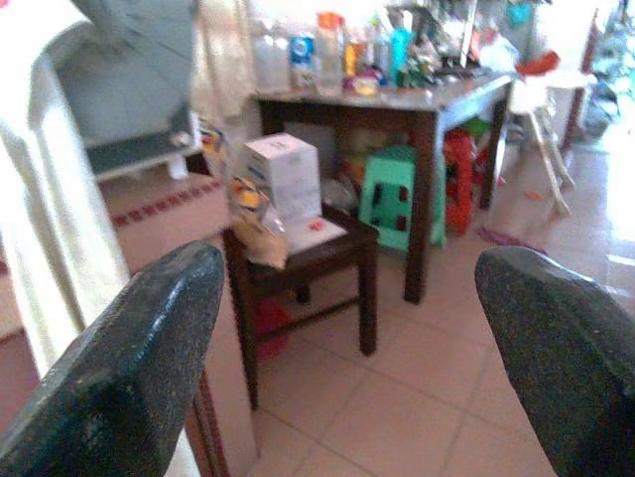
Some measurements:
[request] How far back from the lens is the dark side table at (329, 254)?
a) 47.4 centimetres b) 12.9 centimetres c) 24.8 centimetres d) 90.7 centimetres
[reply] d
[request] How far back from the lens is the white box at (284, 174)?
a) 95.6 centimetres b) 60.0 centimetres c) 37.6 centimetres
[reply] a
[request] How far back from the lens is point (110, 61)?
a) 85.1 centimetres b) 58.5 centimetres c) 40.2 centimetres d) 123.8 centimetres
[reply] c
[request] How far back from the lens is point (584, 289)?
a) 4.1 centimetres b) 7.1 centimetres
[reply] b
